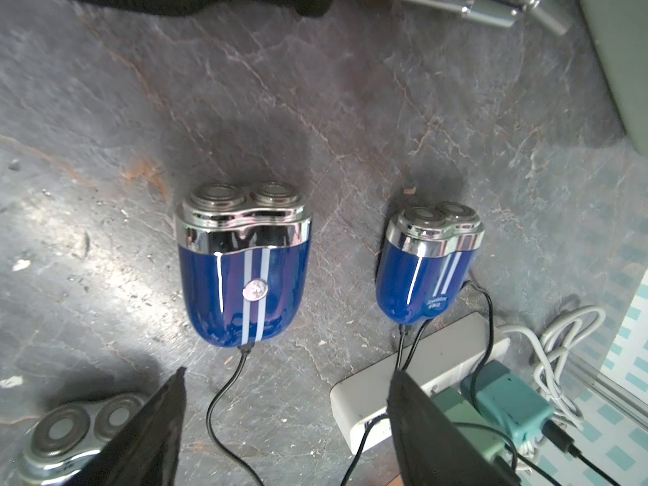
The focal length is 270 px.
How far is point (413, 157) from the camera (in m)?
0.15
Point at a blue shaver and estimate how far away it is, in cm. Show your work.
Position in the image: (244, 271)
Opposite edges: (180, 270), (306, 268)
Size in pixels = √((306 - 180)² + (270 - 268)²) = 126 px
Actual size ≈ 5.1 cm
Distance from the camera = focal length · actual size / size in pixels = 270 · 5.1 / 126 = 10.9 cm
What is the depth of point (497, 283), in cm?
24.8
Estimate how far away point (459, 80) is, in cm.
14.2
